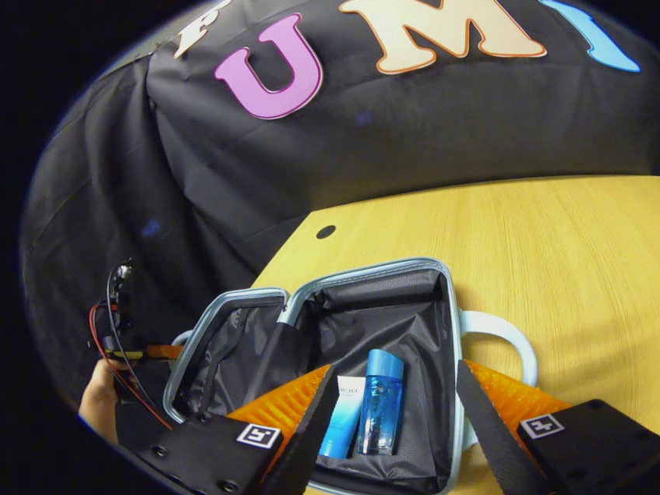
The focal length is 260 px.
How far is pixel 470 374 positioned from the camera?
3.90 inches

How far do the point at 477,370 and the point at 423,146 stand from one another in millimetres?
500

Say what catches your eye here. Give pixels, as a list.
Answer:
- glossy clear blue bottle (380, 403)

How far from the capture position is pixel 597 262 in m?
0.202

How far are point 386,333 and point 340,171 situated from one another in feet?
1.483

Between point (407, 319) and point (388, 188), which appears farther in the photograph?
point (388, 188)

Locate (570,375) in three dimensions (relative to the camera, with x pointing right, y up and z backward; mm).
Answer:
(244, -155, -133)

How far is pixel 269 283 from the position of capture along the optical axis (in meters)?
0.588

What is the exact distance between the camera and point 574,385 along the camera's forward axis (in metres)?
0.121

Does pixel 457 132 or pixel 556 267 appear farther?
pixel 457 132

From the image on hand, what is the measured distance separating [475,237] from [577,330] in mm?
250

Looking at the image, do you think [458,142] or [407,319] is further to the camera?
[458,142]

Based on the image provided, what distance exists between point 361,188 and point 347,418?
1.806 feet

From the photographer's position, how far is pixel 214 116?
568mm

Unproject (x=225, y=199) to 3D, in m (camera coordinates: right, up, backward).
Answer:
(-0.359, 0.184, -0.776)

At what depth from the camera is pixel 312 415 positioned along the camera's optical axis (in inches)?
3.32

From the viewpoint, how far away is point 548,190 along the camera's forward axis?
1.208 feet

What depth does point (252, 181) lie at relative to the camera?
695mm
